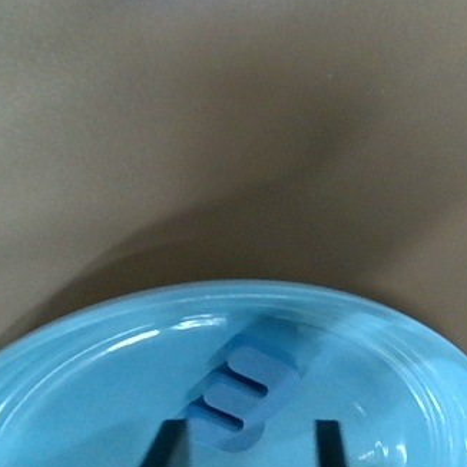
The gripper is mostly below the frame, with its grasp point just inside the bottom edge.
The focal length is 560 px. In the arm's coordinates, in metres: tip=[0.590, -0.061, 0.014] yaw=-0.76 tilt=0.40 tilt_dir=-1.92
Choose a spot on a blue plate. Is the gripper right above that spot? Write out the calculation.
Blue plate: at (59, 414)
Where the gripper would land: (246, 428)
Offset right in the picture ≈ -0.055 m
Offset up in the picture ≈ 0.008 m
Picture right, in the arm's axes = (cos(yaw), sin(yaw)) = (cos(-0.76), sin(-0.76)) = (0.725, -0.689)
Picture up, in the arm's axes = (-sin(yaw), cos(yaw)) = (0.689, 0.725)
Move = offset right · picture right + offset up · picture up = -0.055 · (0.725, -0.689) + 0.008 · (0.689, 0.725) = (-0.034, 0.044) m
Target = tip + move = (0.590, -0.061) + (-0.034, 0.044) = (0.556, -0.017) m
Length of the move = √((-0.034)² + 0.044²) = 0.056 m
Lined up (within 0.02 m)? 0.056 ≥ 0.02, so no
